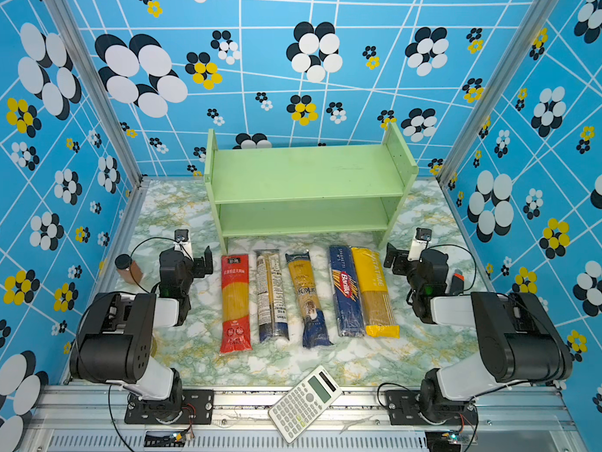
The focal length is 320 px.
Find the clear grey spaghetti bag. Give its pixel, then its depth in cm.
(272, 313), 86.4 cm
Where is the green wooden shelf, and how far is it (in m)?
(253, 191), 0.801 m
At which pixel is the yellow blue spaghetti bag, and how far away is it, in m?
(314, 332), 0.826 m
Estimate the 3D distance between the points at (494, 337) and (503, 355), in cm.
2.5
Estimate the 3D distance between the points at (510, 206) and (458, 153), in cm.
28.4
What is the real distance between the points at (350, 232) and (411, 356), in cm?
39.6
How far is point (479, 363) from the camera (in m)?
0.525
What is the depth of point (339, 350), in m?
0.839
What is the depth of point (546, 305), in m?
0.807
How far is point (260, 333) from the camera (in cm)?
84.9
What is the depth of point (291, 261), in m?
0.974
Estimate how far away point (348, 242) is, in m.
1.046
